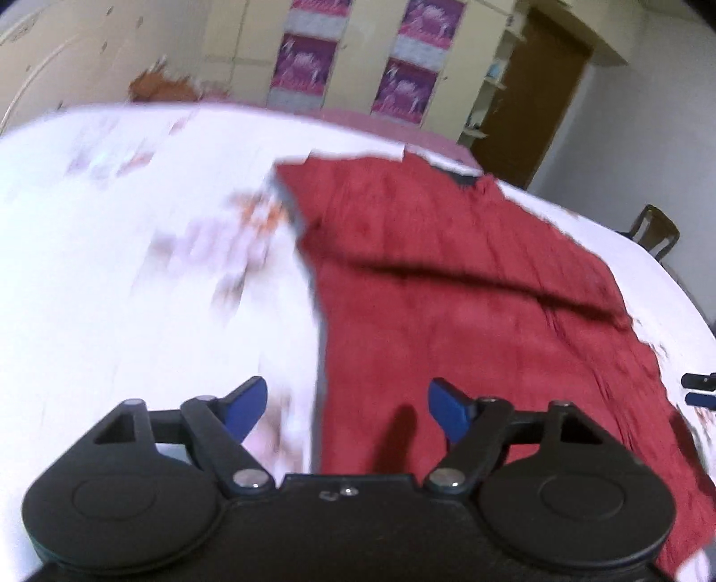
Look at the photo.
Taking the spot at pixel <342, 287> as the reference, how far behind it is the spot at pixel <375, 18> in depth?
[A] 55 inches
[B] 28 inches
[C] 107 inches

A

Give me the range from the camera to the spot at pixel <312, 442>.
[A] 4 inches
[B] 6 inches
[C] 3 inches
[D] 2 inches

B

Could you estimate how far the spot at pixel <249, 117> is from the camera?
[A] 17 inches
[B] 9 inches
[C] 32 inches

A

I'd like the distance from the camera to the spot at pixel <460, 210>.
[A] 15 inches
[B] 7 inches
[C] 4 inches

A

